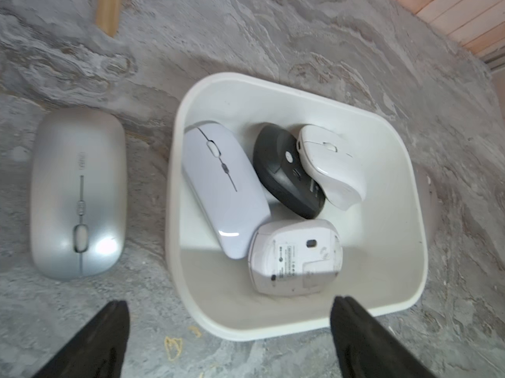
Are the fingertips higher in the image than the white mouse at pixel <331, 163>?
No
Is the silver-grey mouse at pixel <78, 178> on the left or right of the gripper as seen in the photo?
Left
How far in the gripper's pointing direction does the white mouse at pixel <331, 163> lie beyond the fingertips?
14.7 cm
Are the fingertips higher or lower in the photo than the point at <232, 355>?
Higher
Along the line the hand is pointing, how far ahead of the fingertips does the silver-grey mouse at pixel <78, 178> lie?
8.3 cm
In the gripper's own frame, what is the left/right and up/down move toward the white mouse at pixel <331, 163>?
Right by 9.1 cm, down by 2.1 cm
